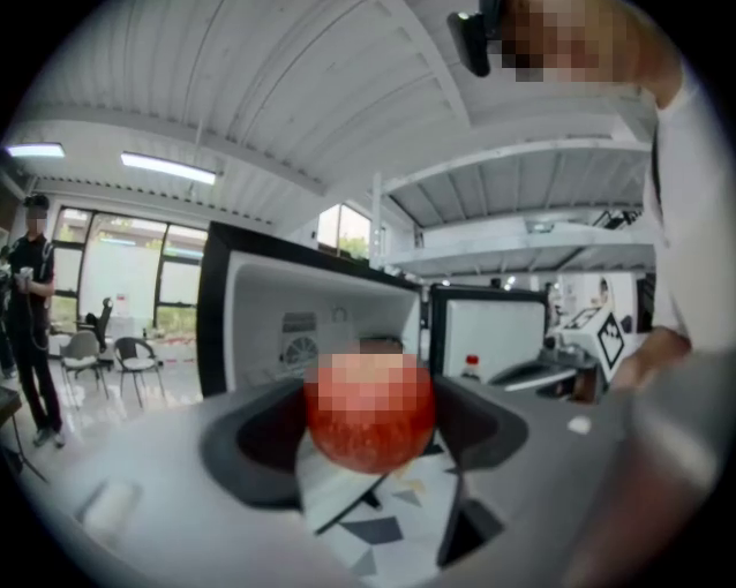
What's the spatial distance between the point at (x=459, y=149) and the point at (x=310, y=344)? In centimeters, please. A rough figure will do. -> about 215 cm
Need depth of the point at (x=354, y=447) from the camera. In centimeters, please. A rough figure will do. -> about 6 cm
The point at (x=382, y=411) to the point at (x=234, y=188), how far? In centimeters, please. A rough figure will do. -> about 334 cm
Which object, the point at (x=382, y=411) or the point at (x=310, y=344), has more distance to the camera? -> the point at (x=310, y=344)
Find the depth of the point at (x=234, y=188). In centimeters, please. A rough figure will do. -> about 207 cm
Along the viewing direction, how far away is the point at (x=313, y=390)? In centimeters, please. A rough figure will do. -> about 8 cm
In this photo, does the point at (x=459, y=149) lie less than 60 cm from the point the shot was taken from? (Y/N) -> N
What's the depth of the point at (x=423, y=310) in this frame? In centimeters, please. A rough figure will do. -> about 40 cm
